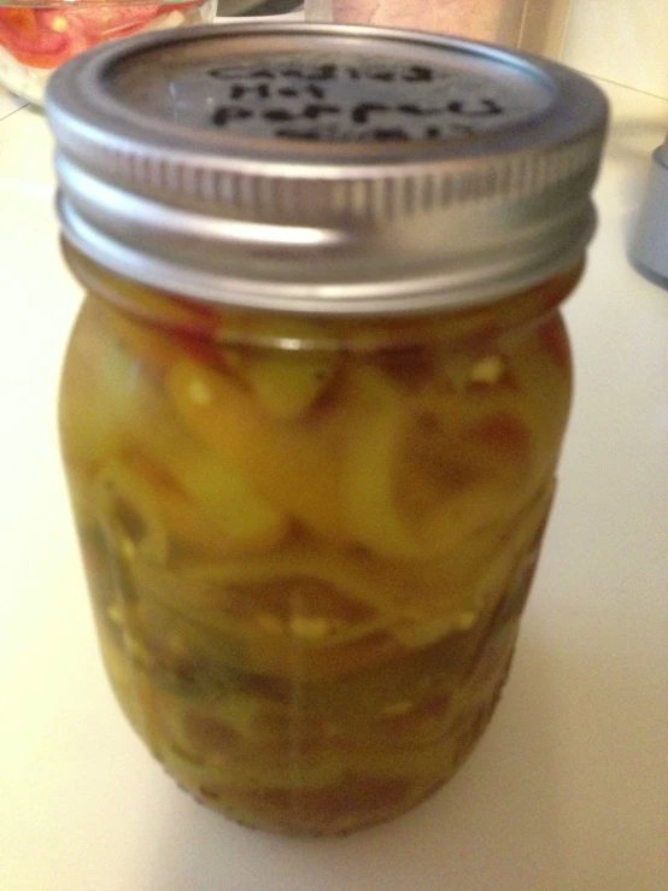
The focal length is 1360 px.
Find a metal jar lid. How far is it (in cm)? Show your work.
Position in the image: (326, 168)
Edges: (60, 153), (591, 177)
Size in pixels = √((591 - 60)² + (177 - 153)²) = 532 px
Real size ≈ 7.6 cm
Distance from the camera = focal length × real size / size in pixels = 1360 × 7.6 / 532 = 19.4 cm
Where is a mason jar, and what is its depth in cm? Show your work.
Position in the image: (318, 391)
Edges: (300, 831), (330, 29)
Size in pixels = √((330 - 300)² + (831 - 29)²) = 803 px
Real size ≈ 12.4 cm
Distance from the camera = focal length × real size / size in pixels = 1360 × 12.4 / 803 = 21.0 cm
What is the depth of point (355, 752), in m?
0.24
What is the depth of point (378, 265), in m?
0.19
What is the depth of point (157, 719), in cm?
25.4
